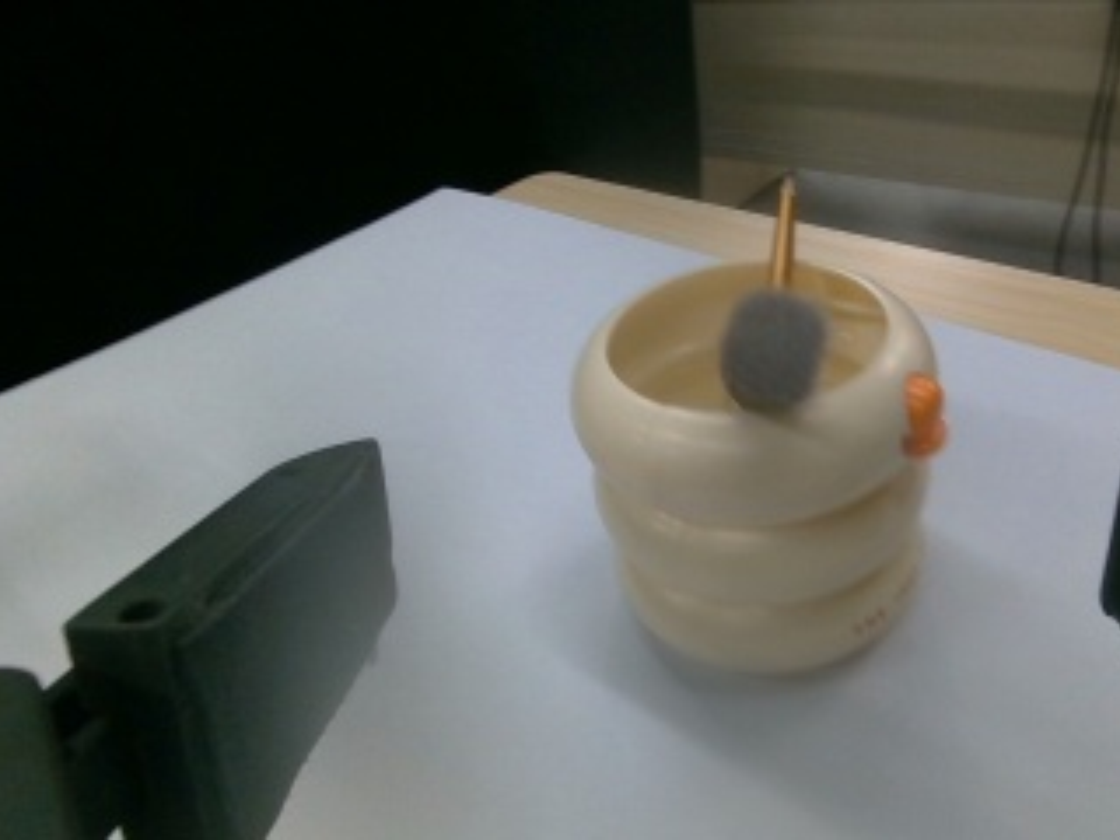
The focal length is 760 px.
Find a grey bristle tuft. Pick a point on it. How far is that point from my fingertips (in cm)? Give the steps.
Where the fingertips would meet: at (737, 476), depth ≈ 11.2 cm
Grey bristle tuft: at (778, 327), depth ≈ 15.9 cm
Forward = object depth - fingertip depth = 15.9 - 11.2 = 4.7 cm
Right of the fingertips ≈ 1.2 cm
Down from the fingertips ≈ -2.8 cm
Straight-line distance = √(forward² + right² + down²) = √(4.7² + 1.2² + (-2.8)²) = 5.6 cm
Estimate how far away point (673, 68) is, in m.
1.278
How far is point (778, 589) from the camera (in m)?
0.205
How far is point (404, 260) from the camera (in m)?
0.521
